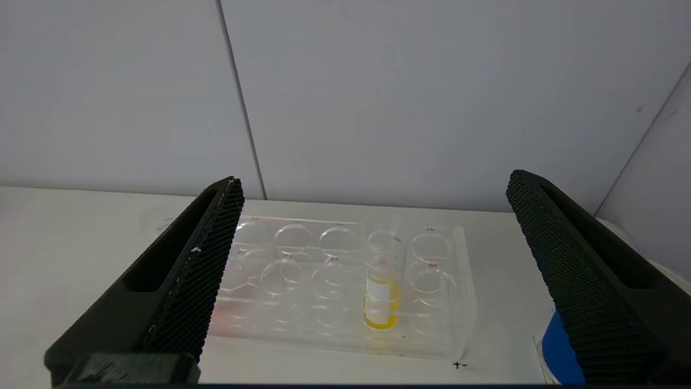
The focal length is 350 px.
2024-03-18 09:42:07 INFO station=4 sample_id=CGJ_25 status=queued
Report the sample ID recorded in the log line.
CGJ_25
What's the camera-distance offset of the point at (x=55, y=268) beyond the point at (x=329, y=347), in centimetres?
6.7 centimeters.
Check if the yellow tube at (x=383, y=292) is closer to camera than the point at (x=269, y=48). True or false?
True.
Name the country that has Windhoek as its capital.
Windhoek is the capital of Namibia.
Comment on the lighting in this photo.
The lighting is soft and rather dim, leaving the background wall looking grey.
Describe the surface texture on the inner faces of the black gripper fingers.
They are covered in a fine, ridged or bumpy grid-like texture.
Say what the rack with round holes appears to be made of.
It appears to be made of clear, transparent plastic.
